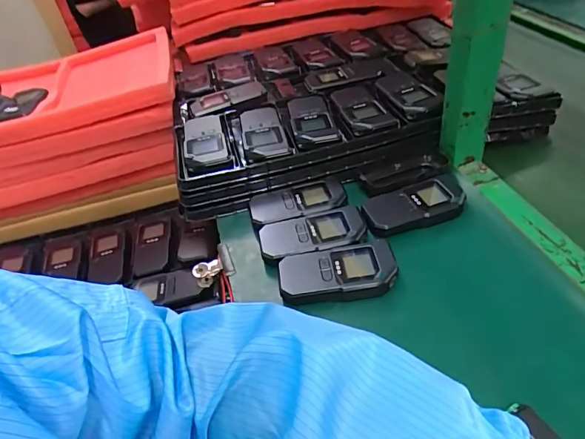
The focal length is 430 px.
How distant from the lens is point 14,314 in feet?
0.826

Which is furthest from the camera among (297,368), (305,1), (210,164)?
(305,1)

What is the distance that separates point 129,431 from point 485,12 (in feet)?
1.560

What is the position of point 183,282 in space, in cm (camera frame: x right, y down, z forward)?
(-14.6, 8.4, 57.1)

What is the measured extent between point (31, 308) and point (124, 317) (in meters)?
0.065

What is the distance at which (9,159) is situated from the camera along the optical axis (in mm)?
626

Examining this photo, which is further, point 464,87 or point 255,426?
point 464,87

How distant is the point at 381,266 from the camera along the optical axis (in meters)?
0.416

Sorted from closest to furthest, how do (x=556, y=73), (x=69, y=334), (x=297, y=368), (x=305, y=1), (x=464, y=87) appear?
(x=69, y=334)
(x=297, y=368)
(x=464, y=87)
(x=556, y=73)
(x=305, y=1)

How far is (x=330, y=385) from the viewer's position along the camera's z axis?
0.871 feet

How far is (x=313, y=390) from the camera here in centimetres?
26.0

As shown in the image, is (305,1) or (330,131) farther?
(305,1)

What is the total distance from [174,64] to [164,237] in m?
0.407

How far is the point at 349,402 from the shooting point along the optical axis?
26.1 cm

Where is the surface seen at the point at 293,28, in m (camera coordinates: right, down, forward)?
(0.002, -0.364, 0.813)

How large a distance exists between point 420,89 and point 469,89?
0.368 ft

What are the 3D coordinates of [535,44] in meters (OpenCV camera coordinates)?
(0.373, -0.269, 0.653)

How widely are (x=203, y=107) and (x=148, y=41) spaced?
27.3 centimetres

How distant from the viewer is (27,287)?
262 mm

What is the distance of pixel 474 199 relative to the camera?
1.597ft

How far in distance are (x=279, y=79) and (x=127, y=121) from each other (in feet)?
0.780

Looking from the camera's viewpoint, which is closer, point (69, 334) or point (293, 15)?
point (69, 334)

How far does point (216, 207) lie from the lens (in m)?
0.523
